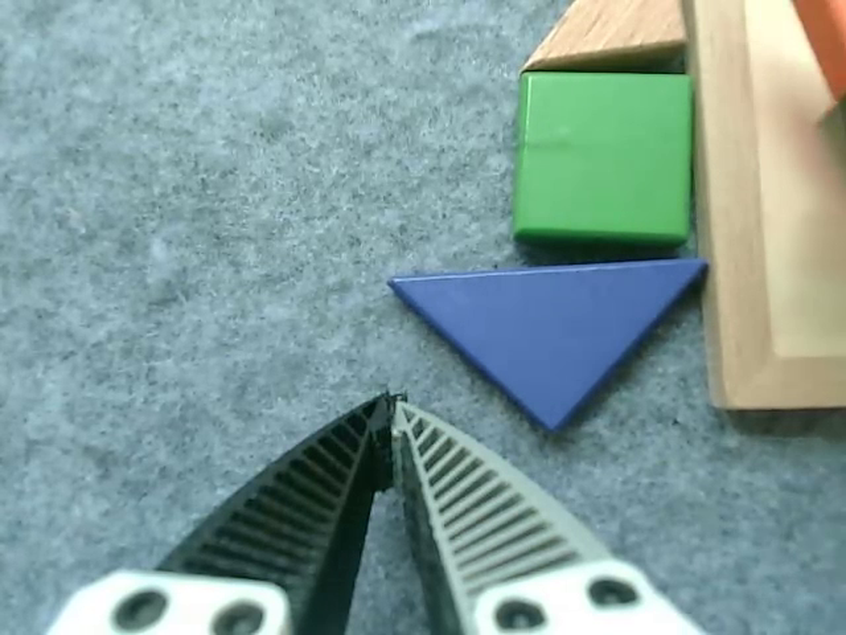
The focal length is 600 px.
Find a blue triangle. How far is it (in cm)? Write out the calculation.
Location: (555, 331)
Endpoints: (546, 268), (557, 428)
Size in pixels = sqrt((557 - 546)**2 + (428 - 268)**2) = 160 px
Real size ~ 3.1 cm
Depth = focal length * real size / size in pixels = 600 * 3.1 / 160 = 11.6 cm
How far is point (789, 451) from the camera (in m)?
0.12
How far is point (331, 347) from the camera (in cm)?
12.9
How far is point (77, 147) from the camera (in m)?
0.14
